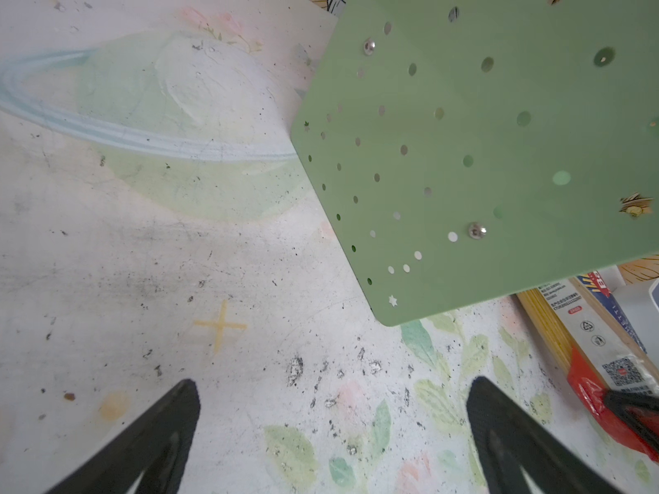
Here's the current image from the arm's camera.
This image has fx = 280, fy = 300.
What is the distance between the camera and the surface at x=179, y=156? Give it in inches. Approximately 8.6 in.
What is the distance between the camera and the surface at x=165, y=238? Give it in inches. Approximately 7.6 in.
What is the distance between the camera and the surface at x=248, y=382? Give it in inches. Approximately 7.2 in.
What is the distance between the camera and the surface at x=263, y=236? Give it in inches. Approximately 8.9 in.
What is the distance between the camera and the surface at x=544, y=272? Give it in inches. Approximately 5.2 in.
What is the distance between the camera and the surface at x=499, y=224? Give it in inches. Approximately 5.6 in.
